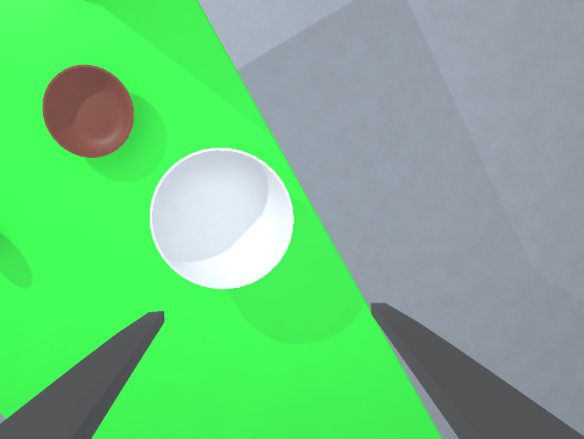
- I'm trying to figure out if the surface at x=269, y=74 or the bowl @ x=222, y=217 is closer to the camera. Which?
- The bowl @ x=222, y=217
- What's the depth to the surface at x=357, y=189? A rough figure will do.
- 43 inches
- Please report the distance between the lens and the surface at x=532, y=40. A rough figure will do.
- 41 inches
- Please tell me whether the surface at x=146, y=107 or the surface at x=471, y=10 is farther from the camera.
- The surface at x=471, y=10
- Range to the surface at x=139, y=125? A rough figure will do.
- 17 inches
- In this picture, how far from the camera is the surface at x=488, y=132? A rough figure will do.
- 43 inches
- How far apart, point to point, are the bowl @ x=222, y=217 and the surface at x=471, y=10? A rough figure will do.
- 40 inches
